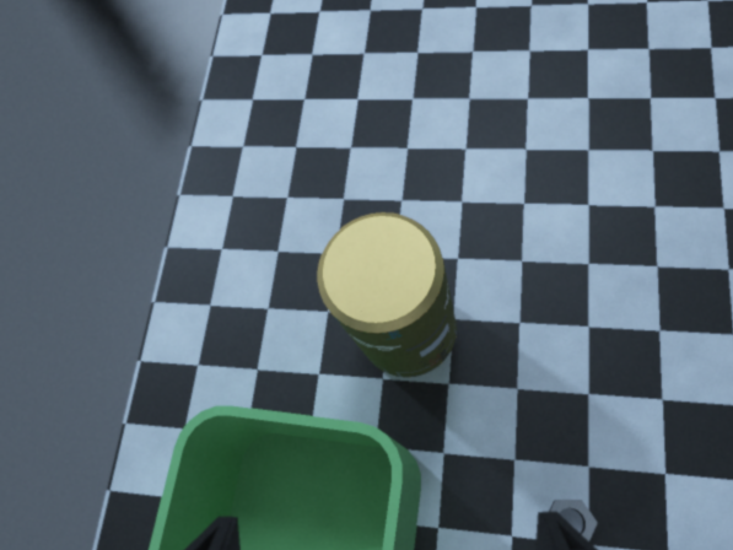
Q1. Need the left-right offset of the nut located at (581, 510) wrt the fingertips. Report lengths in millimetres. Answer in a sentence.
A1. To line the gripper up with the nut located at (581, 510), it needs to move 113 millimetres to the right.

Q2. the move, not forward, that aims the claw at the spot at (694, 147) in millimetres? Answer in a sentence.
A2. The lateral and vertical move bringing the gripper in line with the spot at (694, 147) is 220 millimetres to the right and 47 millimetres up.

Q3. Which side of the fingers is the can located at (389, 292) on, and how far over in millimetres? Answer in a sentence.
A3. In the left-right direction, the can located at (389, 292) is displaced from the claw by 2 millimetres to the right.

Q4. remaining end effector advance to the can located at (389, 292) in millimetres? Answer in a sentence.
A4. The forward distance from the fingertips along the gripper's pointing direction to the can located at (389, 292) is 194 millimetres.

